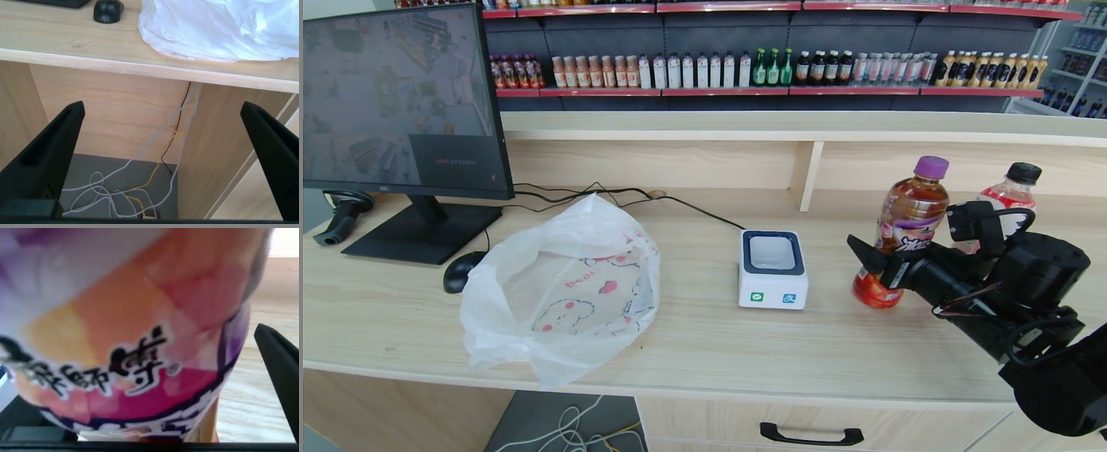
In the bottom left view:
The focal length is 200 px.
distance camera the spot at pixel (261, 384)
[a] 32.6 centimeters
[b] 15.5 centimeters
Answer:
b
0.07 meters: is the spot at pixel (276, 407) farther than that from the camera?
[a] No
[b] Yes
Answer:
b
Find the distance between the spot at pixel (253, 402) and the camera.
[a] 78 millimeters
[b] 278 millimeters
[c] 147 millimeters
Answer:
c
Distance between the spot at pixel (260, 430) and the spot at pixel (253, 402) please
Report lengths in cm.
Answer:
2.0 centimeters.
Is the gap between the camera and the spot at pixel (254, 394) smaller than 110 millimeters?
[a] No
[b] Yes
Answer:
a
